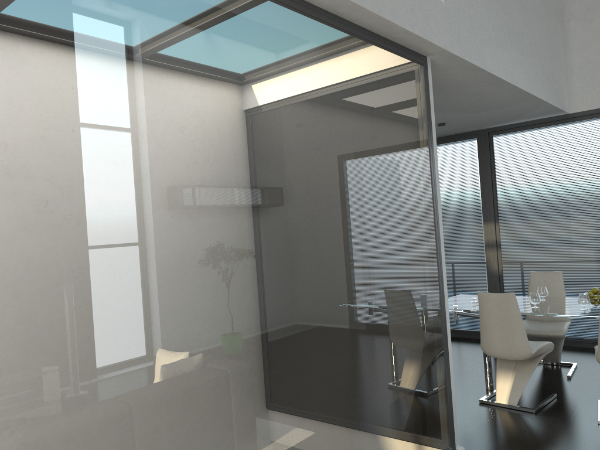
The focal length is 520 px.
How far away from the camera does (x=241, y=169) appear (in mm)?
2142

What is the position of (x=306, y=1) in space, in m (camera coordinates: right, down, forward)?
(0.03, -1.09, 2.55)

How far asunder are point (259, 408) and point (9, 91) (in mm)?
1468

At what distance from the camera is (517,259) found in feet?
21.2

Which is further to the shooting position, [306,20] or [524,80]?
[524,80]

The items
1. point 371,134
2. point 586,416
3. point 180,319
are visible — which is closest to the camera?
point 180,319

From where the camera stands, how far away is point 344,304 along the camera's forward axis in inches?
104

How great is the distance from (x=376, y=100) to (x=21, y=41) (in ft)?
6.43

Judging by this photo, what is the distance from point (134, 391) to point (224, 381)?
0.39 m

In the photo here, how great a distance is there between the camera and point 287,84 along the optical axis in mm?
2403

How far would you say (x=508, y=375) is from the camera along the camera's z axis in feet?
14.5

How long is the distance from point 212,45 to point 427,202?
74.5 inches

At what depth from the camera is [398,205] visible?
3.12m

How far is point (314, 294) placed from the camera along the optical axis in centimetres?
246

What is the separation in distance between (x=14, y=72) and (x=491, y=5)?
380 cm

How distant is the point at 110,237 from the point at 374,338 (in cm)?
165

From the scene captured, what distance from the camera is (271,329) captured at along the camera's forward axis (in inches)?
87.5

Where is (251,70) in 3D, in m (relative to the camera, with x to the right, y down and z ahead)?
(-0.21, -0.66, 2.22)

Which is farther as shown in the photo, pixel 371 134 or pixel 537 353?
pixel 537 353

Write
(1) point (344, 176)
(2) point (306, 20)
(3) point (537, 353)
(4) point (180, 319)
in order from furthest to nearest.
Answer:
(3) point (537, 353) > (1) point (344, 176) > (2) point (306, 20) > (4) point (180, 319)

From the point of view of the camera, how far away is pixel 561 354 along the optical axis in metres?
5.29

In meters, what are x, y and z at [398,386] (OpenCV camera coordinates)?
(0.57, 0.93, 3.00)

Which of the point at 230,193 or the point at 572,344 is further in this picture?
the point at 572,344
